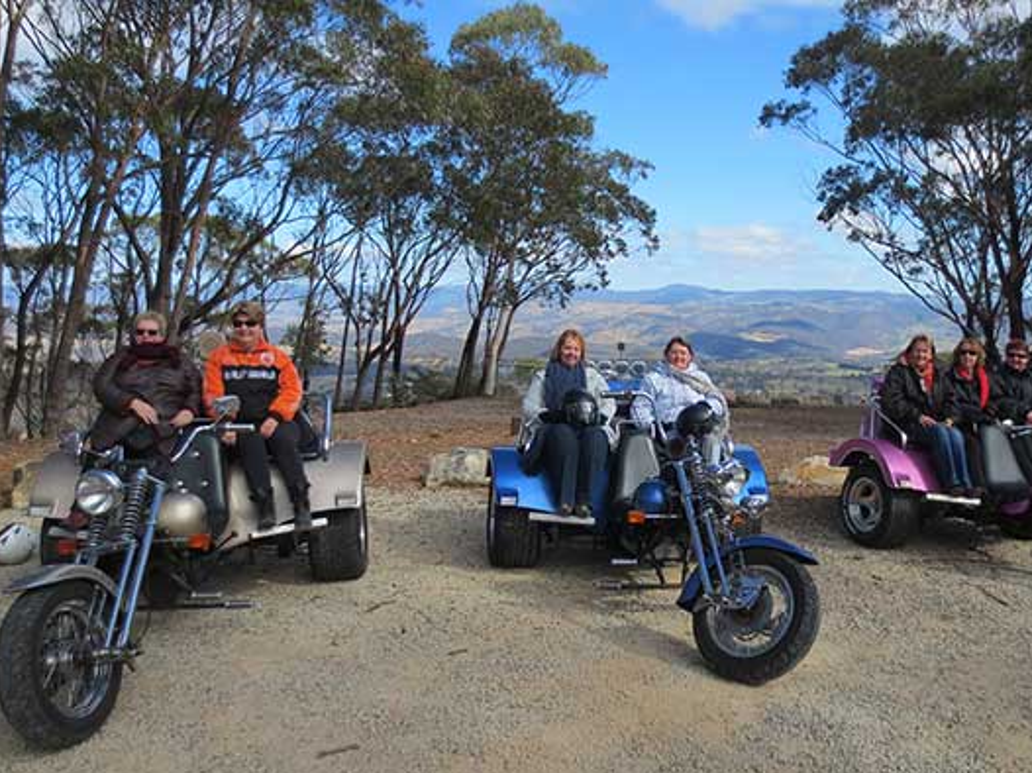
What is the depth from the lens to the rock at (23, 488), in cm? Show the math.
Edges: (28, 461), (15, 509)
Actual size parallel to the image plane ~ 40.7 cm
Size in pixels = sqrt((28 - 15)**2 + (509 - 461)**2) = 50 px
Focal length ~ 930 px
Distance = focal length * actual size / size in pixels = 930 * 40.7 / 50 = 757.0 cm
